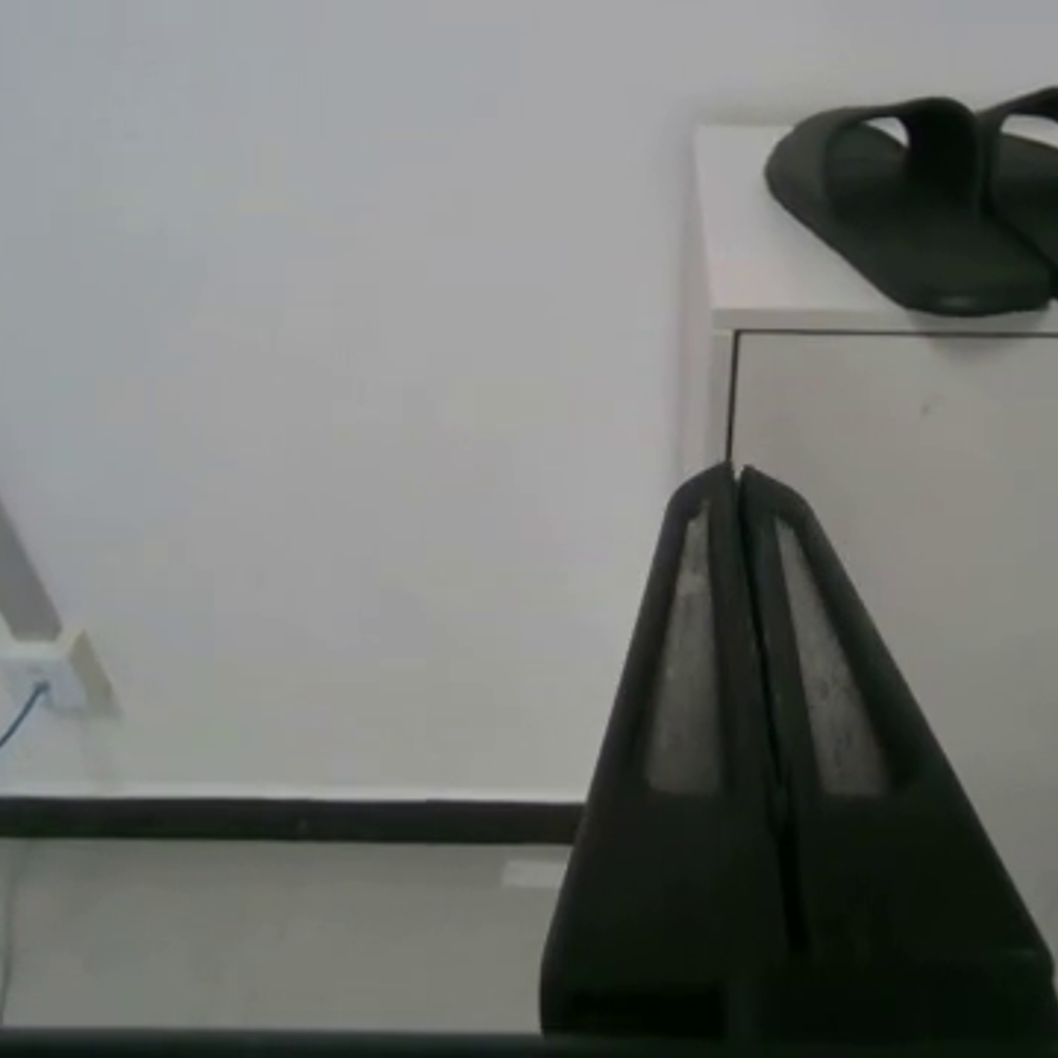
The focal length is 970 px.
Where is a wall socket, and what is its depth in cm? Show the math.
Position in the image: (57, 662)
Edge pixels: (10, 689), (101, 668)
Apparent span = √((101 − 10)² + (689 − 668)²) = 93 px
True span ≈ 7.9 cm
Depth = focal length × true span ÷ apparent span = 970 × 7.9 ÷ 93 = 82.4 cm
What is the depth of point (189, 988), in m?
0.84
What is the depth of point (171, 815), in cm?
91.1
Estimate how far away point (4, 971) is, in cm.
84.9
